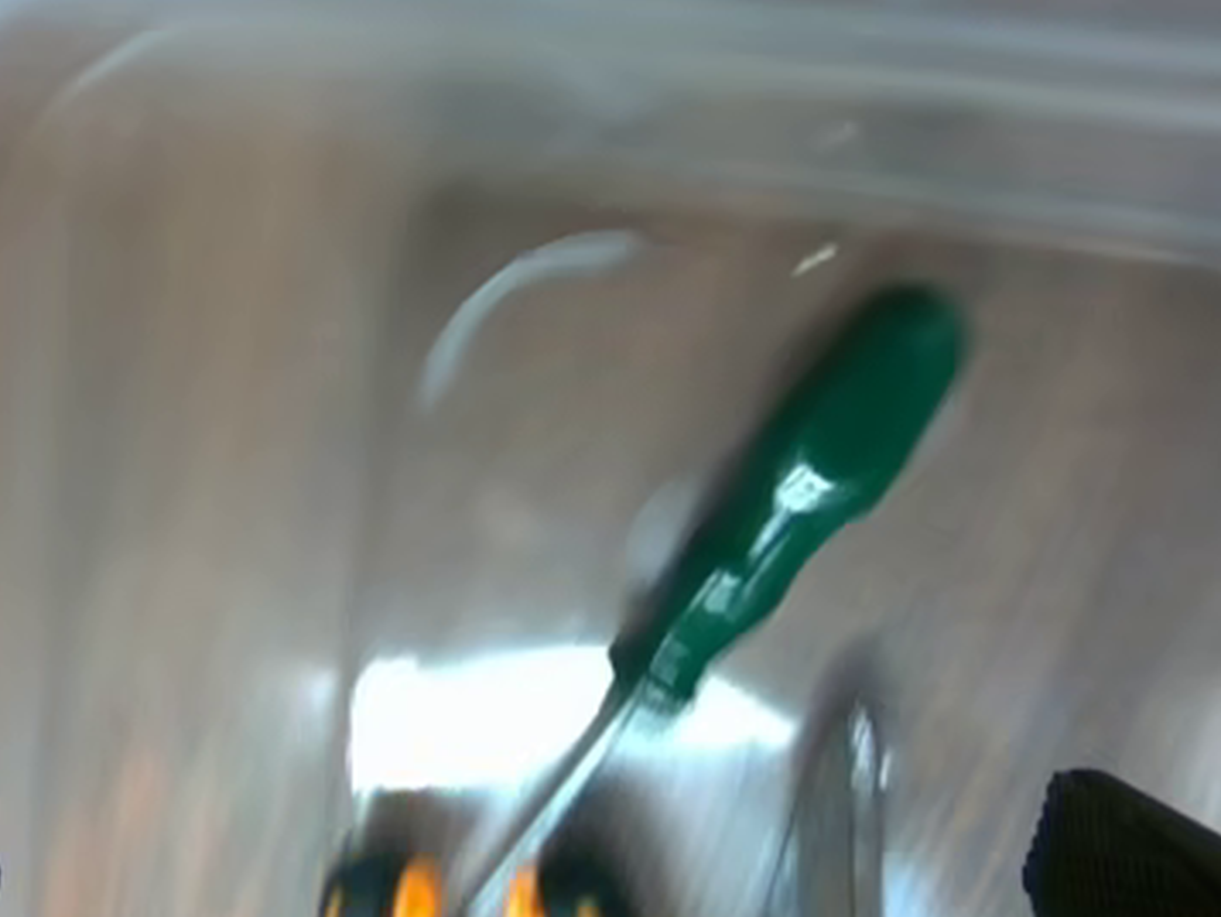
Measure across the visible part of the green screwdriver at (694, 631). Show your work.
Real size ≈ 11.0 cm
Edges: (530, 851), (942, 301)
Apparent size = √((942 − 530)² + (851 − 301)²) = 687 px
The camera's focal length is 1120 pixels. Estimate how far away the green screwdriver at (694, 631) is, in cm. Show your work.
Depth = focal length × real size ÷ apparent size = 1120 × 11.0 ÷ 687 = 17.9 cm
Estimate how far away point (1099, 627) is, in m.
0.159
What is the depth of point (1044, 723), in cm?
16.4
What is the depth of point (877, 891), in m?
0.175
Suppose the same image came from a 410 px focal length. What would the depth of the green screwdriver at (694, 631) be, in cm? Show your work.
Depth = focal length × real size ÷ apparent size = 410 × 11.0 ÷ 687 = 6.6 cm
